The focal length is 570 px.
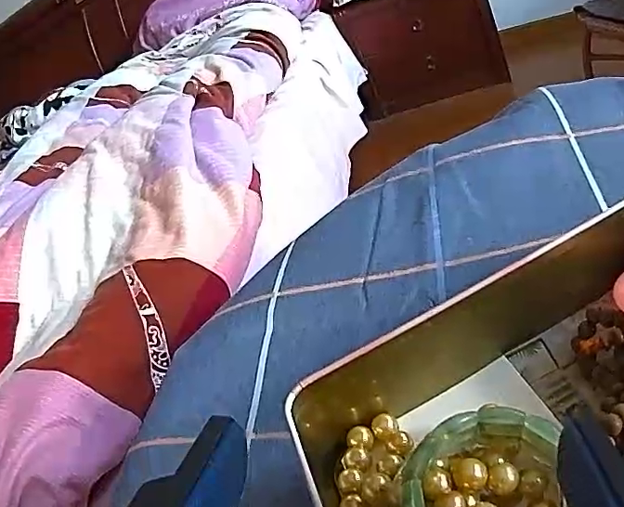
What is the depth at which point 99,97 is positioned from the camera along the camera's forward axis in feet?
5.003

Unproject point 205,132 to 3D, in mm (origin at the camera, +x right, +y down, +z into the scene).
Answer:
(-160, -178, 826)

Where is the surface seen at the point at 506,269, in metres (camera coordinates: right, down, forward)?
(0.071, 0.006, 0.201)

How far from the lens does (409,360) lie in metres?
0.208

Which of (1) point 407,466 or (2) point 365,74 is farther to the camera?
(2) point 365,74

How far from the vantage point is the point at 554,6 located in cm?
206.6

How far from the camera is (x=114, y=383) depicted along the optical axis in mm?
471

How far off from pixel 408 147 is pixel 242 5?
2.331 feet

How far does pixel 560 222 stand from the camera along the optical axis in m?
0.274

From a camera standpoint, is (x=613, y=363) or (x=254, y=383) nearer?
(x=613, y=363)

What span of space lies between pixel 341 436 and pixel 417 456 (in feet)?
0.175

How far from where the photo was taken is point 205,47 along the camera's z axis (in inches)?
57.03

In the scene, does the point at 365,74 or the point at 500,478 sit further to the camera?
the point at 365,74

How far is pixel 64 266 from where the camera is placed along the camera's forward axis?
2.263 feet

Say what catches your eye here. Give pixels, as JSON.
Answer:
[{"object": "open metal tin", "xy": [469, 287]}]

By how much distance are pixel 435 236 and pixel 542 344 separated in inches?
3.84

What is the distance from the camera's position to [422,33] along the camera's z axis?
186.9cm

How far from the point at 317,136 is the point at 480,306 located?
1.105m
